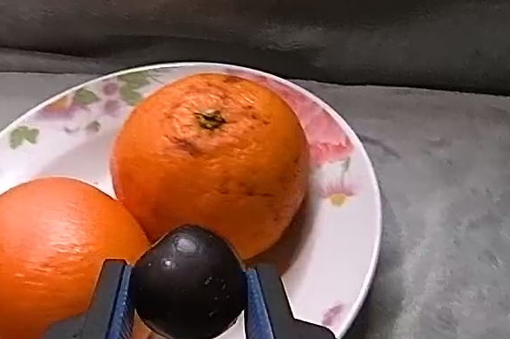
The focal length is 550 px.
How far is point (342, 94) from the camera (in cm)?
26.7
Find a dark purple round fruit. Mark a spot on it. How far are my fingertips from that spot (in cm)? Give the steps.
Where the fingertips would meet: at (187, 290), depth: about 12.9 cm
Dark purple round fruit: at (189, 295), depth: about 11.2 cm
Forward = object depth - fingertip depth = 11.2 - 12.9 = -1.7 cm
Right of the fingertips: about 0.0 cm
Down from the fingertips: about -0.4 cm
Total distance = sqrt(forward^2 + right^2 + down^2) = sqrt((-1.7)^2 + 0.0^2 + (-0.4)^2) = 1.7 cm
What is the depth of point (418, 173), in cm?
21.8
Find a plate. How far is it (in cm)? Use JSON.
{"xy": [357, 193], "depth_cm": 18.5}
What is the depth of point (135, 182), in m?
0.182
